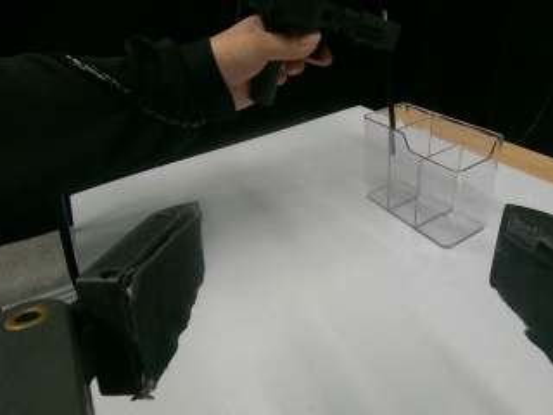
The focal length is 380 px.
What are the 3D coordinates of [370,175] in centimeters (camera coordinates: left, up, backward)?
(-10.7, 3.6, -41.8)

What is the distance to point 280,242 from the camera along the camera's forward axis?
0.395 meters

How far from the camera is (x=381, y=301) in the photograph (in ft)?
1.015

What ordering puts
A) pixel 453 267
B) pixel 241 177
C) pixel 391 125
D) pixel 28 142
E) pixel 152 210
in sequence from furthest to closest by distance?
pixel 241 177, pixel 152 210, pixel 391 125, pixel 453 267, pixel 28 142

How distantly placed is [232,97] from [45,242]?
1559 mm

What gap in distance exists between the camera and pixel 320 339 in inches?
11.39

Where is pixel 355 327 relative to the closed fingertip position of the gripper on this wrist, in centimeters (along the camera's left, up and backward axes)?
(-4.4, -8.9, -18.2)

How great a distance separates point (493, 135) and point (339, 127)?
322mm

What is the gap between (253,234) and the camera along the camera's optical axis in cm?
41.5

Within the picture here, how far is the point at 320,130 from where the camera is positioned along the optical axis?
62.3 cm

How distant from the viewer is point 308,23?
0.310 metres

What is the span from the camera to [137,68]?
1.092ft

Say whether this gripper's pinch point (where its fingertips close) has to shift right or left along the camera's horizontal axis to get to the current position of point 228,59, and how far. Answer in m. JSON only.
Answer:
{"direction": "left", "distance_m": 0.061}

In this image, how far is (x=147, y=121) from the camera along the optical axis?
0.343 metres

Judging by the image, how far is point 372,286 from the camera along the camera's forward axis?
1.067 ft

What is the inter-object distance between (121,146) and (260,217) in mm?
165

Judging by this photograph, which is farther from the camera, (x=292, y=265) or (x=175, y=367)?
(x=292, y=265)

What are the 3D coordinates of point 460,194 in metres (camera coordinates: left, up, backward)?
(-0.162, 0.011, -0.317)

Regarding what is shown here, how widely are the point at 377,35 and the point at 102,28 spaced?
37.55 inches

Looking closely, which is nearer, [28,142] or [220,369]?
[220,369]

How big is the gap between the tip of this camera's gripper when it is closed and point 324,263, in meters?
0.255

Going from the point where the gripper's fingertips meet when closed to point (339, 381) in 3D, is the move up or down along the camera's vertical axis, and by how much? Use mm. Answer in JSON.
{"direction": "down", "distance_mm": 115}

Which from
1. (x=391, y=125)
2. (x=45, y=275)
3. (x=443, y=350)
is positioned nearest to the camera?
(x=443, y=350)

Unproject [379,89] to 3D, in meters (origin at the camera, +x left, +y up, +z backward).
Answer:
(-0.419, 0.482, -1.493)

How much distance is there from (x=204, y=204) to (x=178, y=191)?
60mm

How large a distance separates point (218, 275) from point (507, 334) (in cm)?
25.1
